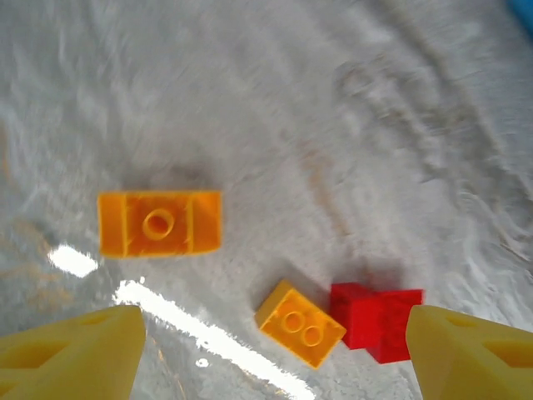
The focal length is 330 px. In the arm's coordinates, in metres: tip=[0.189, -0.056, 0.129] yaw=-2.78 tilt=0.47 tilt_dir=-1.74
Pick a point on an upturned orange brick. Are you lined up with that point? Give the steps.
Upturned orange brick: pixel (158, 223)
Spot straight below the gripper: (229, 247)
Offset right in the picture ≈ -0.038 m
Offset up in the picture ≈ 0.021 m
Picture right, in the arm's axes = (cos(yaw), sin(yaw)) = (cos(-2.78), sin(-2.78)) = (-0.935, -0.354)
Picture up, in the arm's axes = (-sin(yaw), cos(yaw)) = (0.354, -0.935)
Move = offset right × picture right + offset up × picture up = -0.038 × (-0.935, -0.354) + 0.021 × (0.354, -0.935) = (0.043, -0.006) m
Target = tip + move = (0.189, -0.056) + (0.043, -0.006) = (0.232, -0.062) m
Length of the move = √(0.043² + (-0.006)²) = 0.043 m
Lined up (within 0.02 m)? 0.043 ≥ 0.02, so no
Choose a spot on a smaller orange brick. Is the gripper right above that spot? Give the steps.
Smaller orange brick: pixel (301, 312)
Spot straight below the gripper: (229, 247)
Offset right in the picture ≈ 0.042 m
Offset up in the picture ≈ -0.039 m
Picture right, in the arm's axes = (cos(yaw), sin(yaw)) = (cos(-2.78), sin(-2.78)) = (-0.935, -0.354)
Picture up, in the arm's axes = (-sin(yaw), cos(yaw)) = (0.354, -0.935)
Move = offset right × picture right + offset up × picture up = 0.042 × (-0.935, -0.354) + (-0.039) × (0.354, -0.935) = (-0.053, 0.022) m
Target = tip + move = (0.189, -0.056) + (-0.053, 0.022) = (0.136, -0.034) m
Length of the move = √((-0.053)² + 0.022²) = 0.057 m
Lined up (within 0.02 m)? 0.057 ≥ 0.02, so no
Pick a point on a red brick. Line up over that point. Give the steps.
Red brick: pixel (376, 316)
Spot straight below the gripper: (229, 247)
Offset right in the picture ≈ 0.086 m
Offset up in the picture ≈ -0.041 m
Picture right, in the arm's axes = (cos(yaw), sin(yaw)) = (cos(-2.78), sin(-2.78)) = (-0.935, -0.354)
Picture up, in the arm's axes = (-sin(yaw), cos(yaw)) = (0.354, -0.935)
Move = offset right × picture right + offset up × picture up = 0.086 × (-0.935, -0.354) + (-0.041) × (0.354, -0.935) = (-0.095, 0.008) m
Target = tip + move = (0.189, -0.056) + (-0.095, 0.008) = (0.094, -0.048) m
Length of the move = √((-0.095)² + 0.008²) = 0.095 m
Lined up before moving (within 0.02 m)? 0.095 ≥ 0.02, so no
